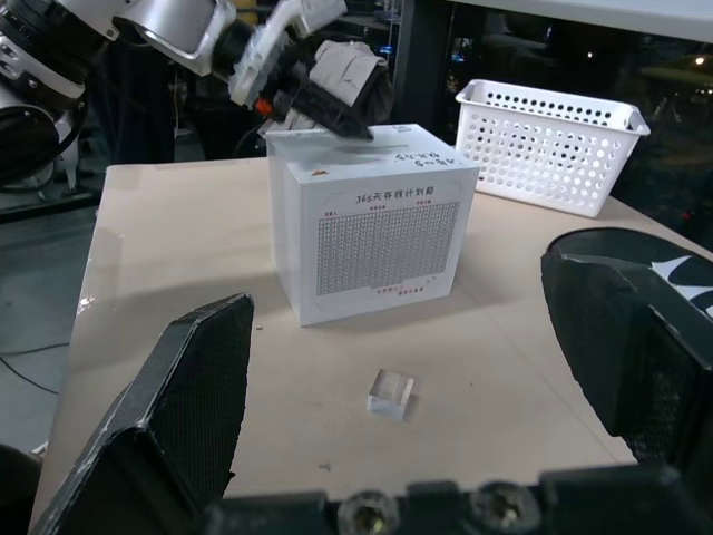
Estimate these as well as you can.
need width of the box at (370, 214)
Around 0.187 meters.
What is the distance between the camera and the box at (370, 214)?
Around 0.372 meters.
